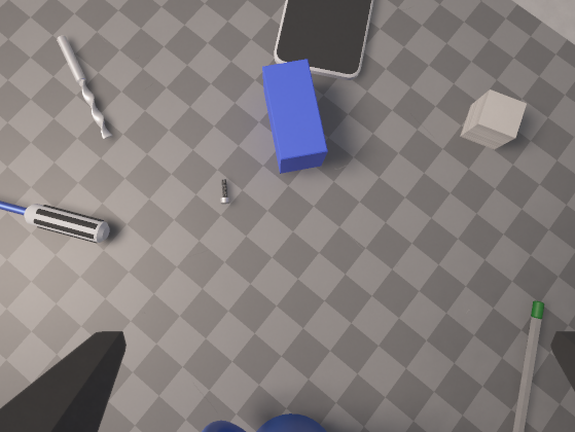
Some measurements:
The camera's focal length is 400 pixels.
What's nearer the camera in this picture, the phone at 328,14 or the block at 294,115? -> block
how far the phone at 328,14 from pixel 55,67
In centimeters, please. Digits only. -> 23.0
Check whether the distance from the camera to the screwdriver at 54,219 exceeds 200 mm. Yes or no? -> yes
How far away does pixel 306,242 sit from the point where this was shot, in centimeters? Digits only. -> 30.9
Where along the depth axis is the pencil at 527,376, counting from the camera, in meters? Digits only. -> 0.295
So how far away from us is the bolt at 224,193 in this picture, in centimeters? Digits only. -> 30.6
